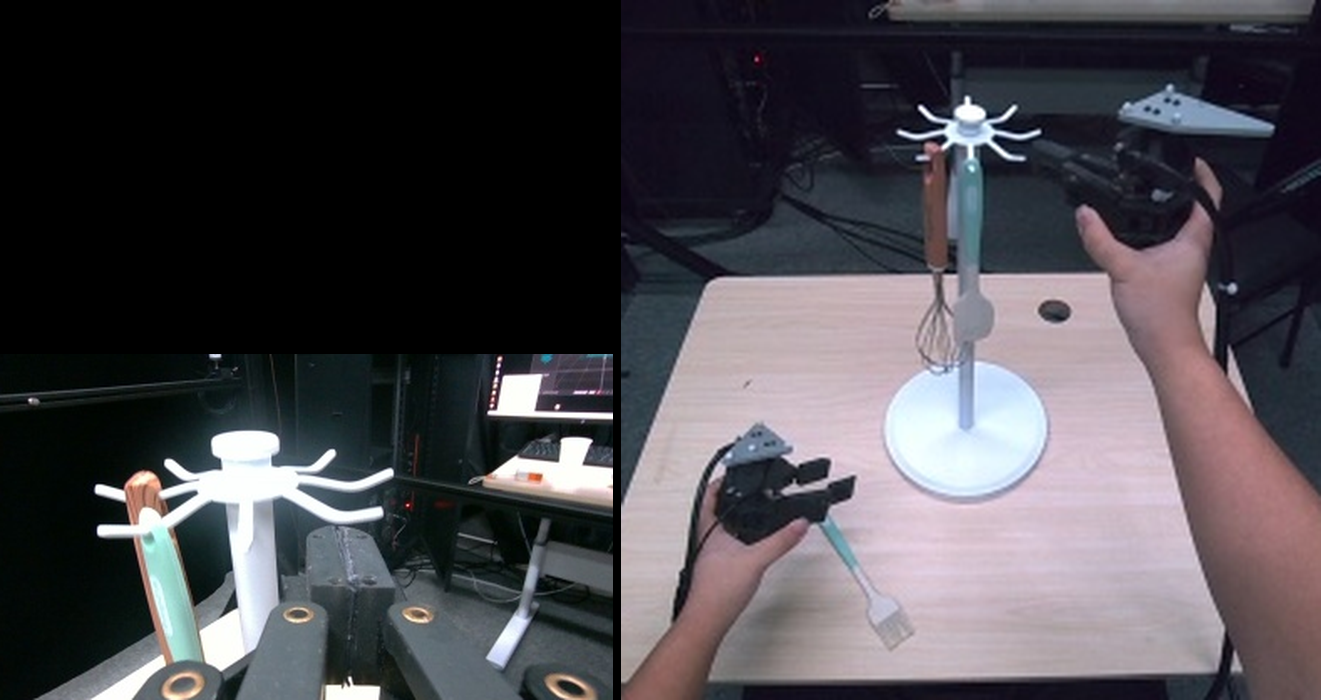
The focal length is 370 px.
Operator: depth from camera for pixel <377, 399>
(Unit: meters) Leave out the unit.
Robot: 1.98
Operator: need distance the monitor @ <587, 367> to pixel <588, 667>
(Unit: meters) Leave out the unit.
Robot: 1.06
Operator: depth of pixel <496, 409>
(Unit: meters) Leave out the unit.
Robot: 1.37
Operator: does the camera sit more than 0.6 m from the monitor @ <587, 367>
Answer yes or no.
Robot: yes
Operator: Is pixel <588, 667> further away from the camera than pixel <173, 587>? Answer yes or no.
Robot: yes
Operator: Looking at this photo, what's the depth of pixel <132, 648>? (Unit: meters) Leave out the unit.
Robot: 1.46
